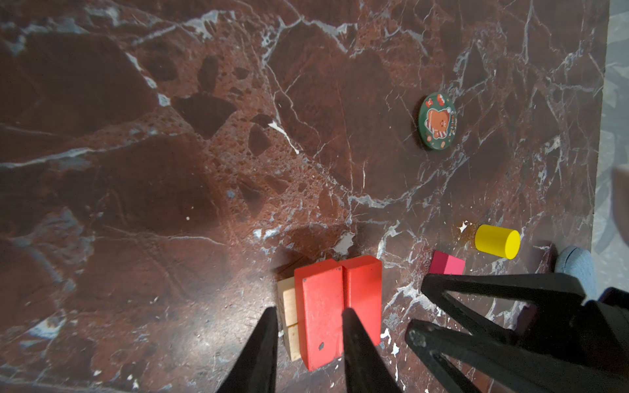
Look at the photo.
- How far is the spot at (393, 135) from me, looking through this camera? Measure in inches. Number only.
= 7.5
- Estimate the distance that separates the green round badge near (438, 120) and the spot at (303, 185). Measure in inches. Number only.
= 5.6
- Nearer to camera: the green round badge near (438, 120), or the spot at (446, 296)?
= spot at (446, 296)
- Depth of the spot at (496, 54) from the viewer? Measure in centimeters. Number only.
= 24.5
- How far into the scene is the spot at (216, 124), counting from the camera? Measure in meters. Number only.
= 0.132
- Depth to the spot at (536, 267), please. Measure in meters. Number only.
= 0.337
